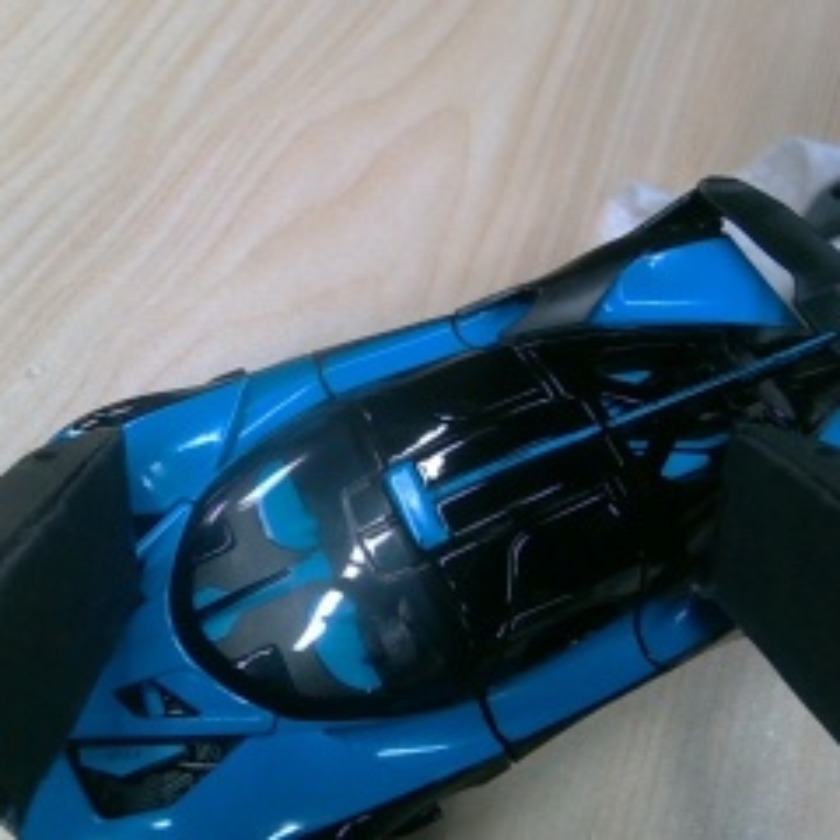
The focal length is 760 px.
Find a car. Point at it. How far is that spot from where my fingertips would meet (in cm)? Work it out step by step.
Where the fingertips would meet: pixel (415, 470), depth ≈ 11.4 cm
Car: pixel (425, 498), depth ≈ 8.9 cm
Ahead = object depth - fingertip depth = 8.9 - 11.4 = -2.5 cm
Right of the fingertips ≈ -0.1 cm
Down from the fingertips ≈ 0.2 cm
Total distance = √(ahead² + right² + down²) = √((-2.5)² + (-0.1)² + 0.2²) = 2.5 cm
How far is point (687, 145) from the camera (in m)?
0.183
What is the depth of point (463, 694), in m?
0.092
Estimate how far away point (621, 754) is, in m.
0.116
